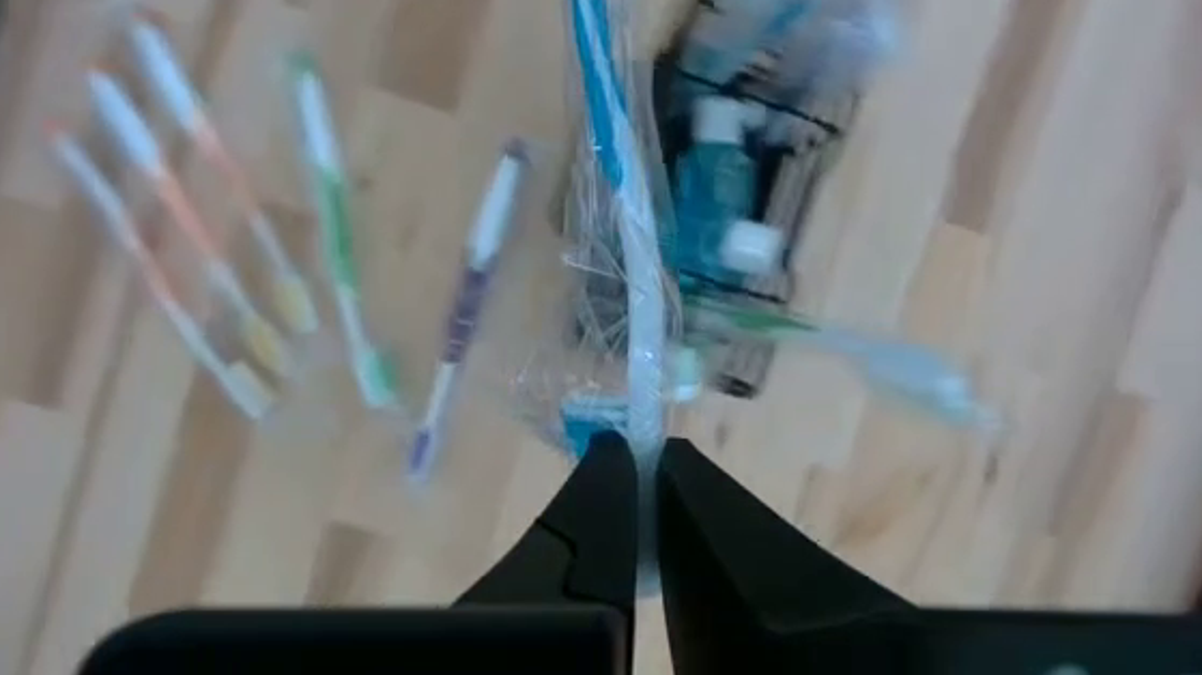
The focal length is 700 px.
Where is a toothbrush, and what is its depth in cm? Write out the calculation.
Pixel: (248, 394)
Endpoints: (49, 137), (264, 414)
Size in pixels = sqrt((264 - 49)^2 + (414 - 137)^2) = 351 px
True size: about 17.7 cm
Distance from the camera = focal length * true size / size in pixels = 700 * 17.7 / 351 = 35.3 cm
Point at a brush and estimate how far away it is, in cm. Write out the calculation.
Pixel: (153, 46)
Endpoints: (134, 14), (311, 331)
Size in pixels = sqrt((311 - 134)^2 + (331 - 14)^2) = 363 px
True size: about 18.2 cm
Distance from the camera = focal length * true size / size in pixels = 700 * 18.2 / 363 = 35.1 cm
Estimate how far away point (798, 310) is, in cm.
38.1
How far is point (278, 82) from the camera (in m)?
0.357
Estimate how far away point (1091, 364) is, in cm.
39.0
